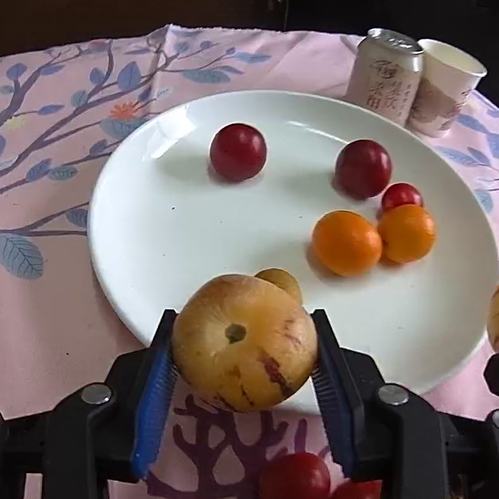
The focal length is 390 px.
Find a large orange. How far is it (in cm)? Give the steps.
Pixel: (344, 241)
Edge pixels: (321, 218), (370, 267)
Apparent size = √((370 - 321)² + (267 - 218)²) = 69 px
Real size ≈ 4.0 cm
Depth = focal length × real size / apparent size = 390 × 4.0 / 69 = 22.6 cm
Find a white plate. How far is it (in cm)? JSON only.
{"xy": [169, 227], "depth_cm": 23.9}
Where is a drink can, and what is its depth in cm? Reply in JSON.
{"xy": [387, 70], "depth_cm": 30.2}
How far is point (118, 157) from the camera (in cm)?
23.7
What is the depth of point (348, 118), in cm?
31.1
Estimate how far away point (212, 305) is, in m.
0.103
